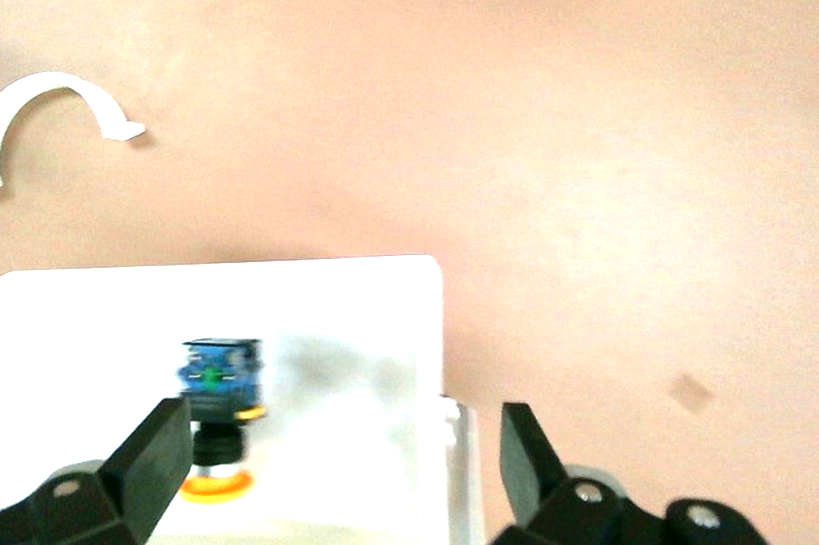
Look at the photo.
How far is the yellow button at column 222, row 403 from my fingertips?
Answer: The straight-line distance between the gripper tips and the yellow button at column 222, row 403 is 13.8 centimetres.
